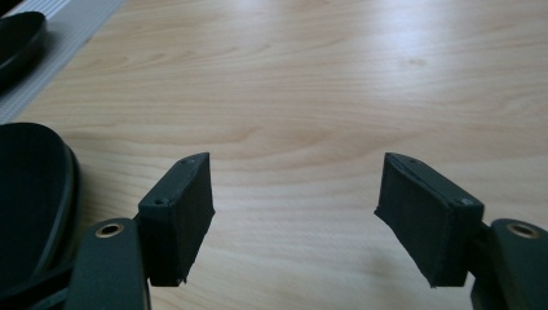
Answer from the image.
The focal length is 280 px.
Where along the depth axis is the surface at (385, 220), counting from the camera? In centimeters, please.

The camera is 10 cm from the surface at (385, 220).

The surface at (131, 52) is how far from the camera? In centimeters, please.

Depth: 31 cm.

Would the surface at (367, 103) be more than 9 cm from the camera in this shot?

Yes.

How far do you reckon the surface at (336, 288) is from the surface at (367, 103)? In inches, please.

My estimate is 5 in.

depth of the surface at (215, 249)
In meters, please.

That's 0.15 m.

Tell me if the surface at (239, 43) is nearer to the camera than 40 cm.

Yes.

